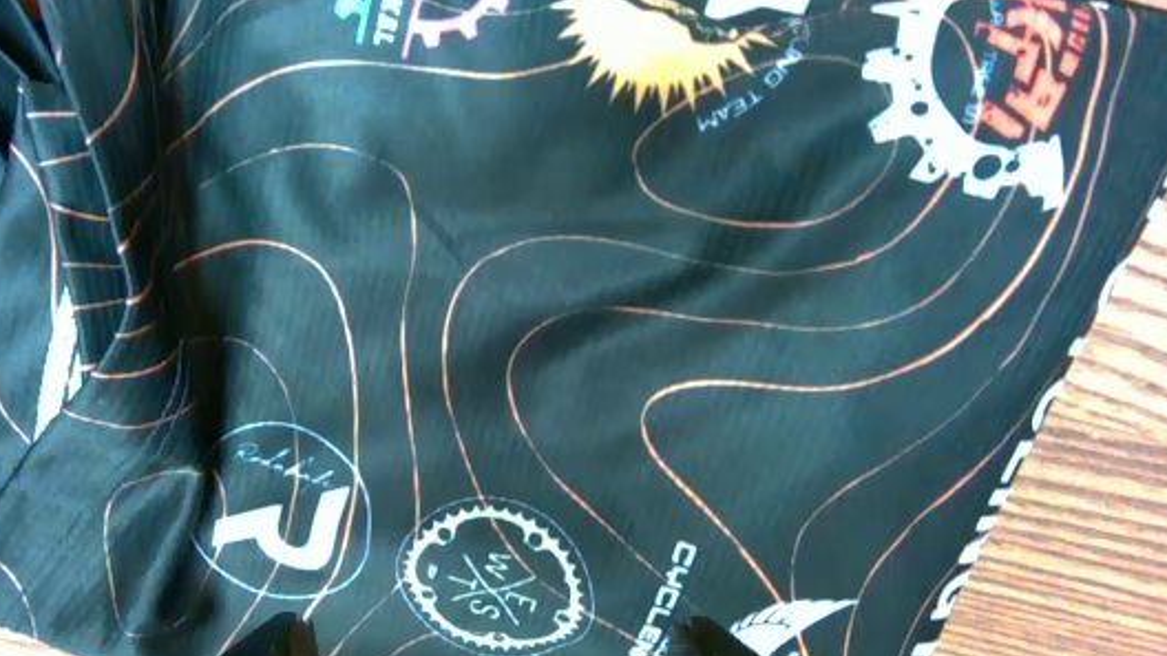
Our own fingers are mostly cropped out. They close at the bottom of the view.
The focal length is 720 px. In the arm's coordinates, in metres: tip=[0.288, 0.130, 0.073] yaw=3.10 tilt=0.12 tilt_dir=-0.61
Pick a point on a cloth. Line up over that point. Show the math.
Cloth: at (522, 323)
Going straight down, the gripper lands at: (520, 451)
Error right in the image: about 0.000 m
Error up in the image: about 0.027 m
Image right, in the arm's axes = (cos(yaw), sin(yaw)) = (cos(3.10), sin(3.10)) = (-0.999, 0.042)
Image up, in the arm's axes = (-sin(yaw), cos(yaw)) = (-0.042, -0.999)
Move = error right * image right + error up * image up = 0.000 * (-0.999, 0.042) + 0.027 * (-0.042, -0.999) = (-0.001, -0.027) m
Goal = tip + move = (0.288, 0.130) + (-0.001, -0.027) = (0.287, 0.103) m
Length of the move = sqrt((-0.001)^2 + (-0.027)^2) = 0.027 m
Lined up before the move (within 0.02 m)? 0.027 >= 0.02, so no
